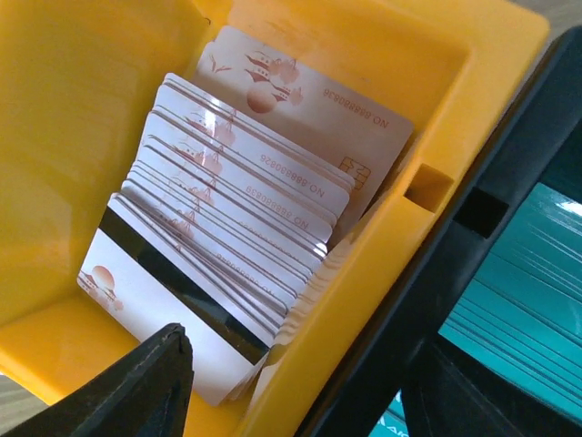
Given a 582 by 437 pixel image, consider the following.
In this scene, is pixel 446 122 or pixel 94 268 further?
pixel 94 268

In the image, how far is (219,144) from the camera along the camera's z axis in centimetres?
12.8

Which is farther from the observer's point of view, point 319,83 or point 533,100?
point 319,83

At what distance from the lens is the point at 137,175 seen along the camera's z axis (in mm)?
137

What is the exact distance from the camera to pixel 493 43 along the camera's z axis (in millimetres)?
70

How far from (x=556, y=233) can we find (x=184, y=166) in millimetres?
137

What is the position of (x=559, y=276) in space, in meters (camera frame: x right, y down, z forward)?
(0.097, 0.020, 0.128)

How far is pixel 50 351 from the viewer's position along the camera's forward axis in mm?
139

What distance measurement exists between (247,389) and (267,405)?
0.072m

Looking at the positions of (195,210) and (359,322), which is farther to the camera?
(195,210)

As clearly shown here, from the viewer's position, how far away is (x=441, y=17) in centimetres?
7.2

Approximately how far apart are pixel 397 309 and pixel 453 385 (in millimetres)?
18

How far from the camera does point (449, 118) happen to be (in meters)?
0.072

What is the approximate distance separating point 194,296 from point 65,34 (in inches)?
3.74

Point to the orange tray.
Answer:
[83, 91]

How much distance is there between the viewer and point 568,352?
0.129m

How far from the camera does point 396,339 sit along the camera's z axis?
0.072m

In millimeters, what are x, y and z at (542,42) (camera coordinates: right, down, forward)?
(49, -35, 69)
